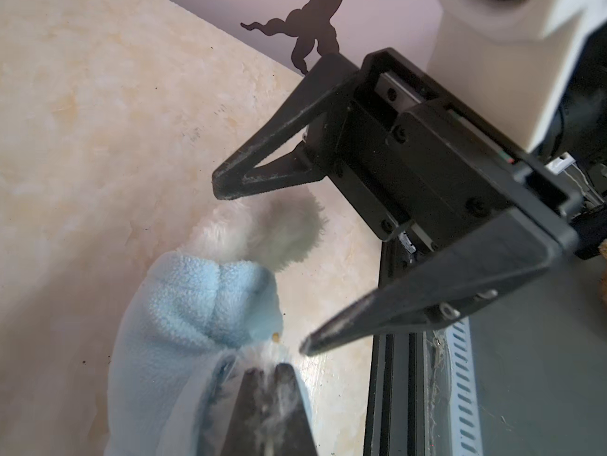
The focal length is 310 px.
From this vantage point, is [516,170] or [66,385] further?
[66,385]

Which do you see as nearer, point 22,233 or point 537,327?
point 22,233

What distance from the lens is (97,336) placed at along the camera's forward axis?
9.83 inches

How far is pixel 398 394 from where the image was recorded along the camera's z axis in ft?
1.160

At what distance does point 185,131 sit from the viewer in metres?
0.396

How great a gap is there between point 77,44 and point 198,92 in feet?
0.570

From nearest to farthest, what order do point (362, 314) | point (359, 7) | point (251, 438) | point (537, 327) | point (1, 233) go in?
point (251, 438) < point (362, 314) < point (1, 233) < point (537, 327) < point (359, 7)

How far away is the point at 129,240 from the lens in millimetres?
298

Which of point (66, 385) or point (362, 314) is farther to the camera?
point (66, 385)

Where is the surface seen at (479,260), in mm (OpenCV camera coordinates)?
(54, 9, 107)

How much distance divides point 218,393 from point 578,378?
563 mm

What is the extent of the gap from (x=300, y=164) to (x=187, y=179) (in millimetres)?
240

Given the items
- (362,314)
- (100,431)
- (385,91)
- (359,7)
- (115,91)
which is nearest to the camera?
(362,314)

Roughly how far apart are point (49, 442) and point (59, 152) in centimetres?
25.4

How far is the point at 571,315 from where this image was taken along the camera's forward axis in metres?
0.550

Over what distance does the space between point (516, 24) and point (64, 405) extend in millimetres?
321

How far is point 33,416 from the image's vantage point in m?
0.211

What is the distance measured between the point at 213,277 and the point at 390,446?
277 mm

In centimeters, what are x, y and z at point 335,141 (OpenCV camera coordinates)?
(1.6, -4.3, 16.6)

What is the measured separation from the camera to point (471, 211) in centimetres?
12.9

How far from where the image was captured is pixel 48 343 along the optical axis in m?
0.232

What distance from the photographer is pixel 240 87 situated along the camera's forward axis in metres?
0.492

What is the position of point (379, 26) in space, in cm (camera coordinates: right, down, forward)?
(13.4, -34.2, 57.0)
